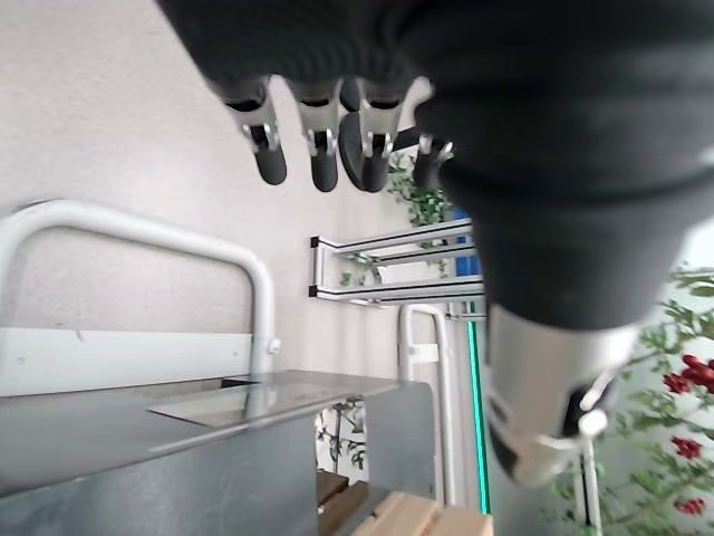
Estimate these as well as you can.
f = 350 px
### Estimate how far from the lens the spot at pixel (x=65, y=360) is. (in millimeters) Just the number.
537

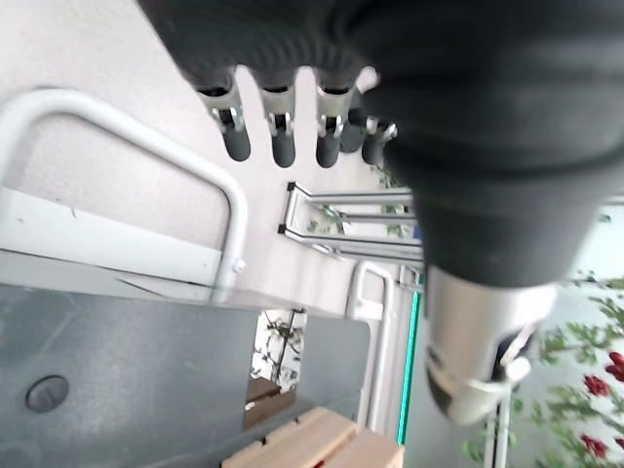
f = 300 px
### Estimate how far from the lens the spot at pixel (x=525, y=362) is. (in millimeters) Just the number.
72

